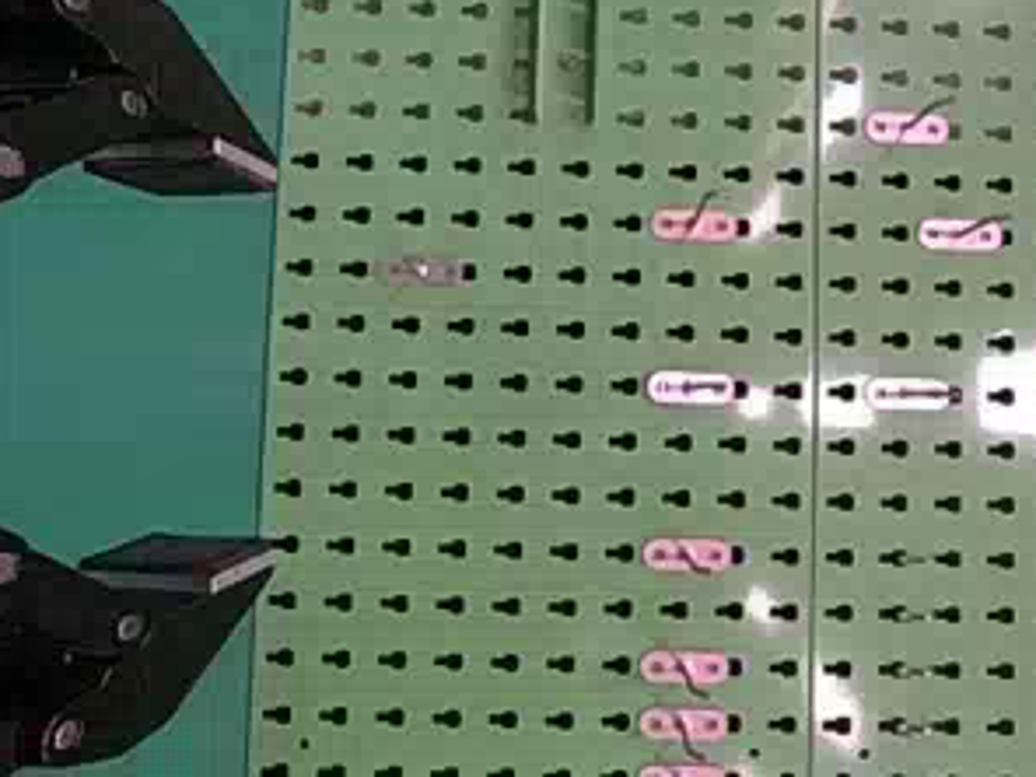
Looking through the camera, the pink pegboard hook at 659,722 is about 698 mm away.
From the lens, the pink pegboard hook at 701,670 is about 701 mm away.
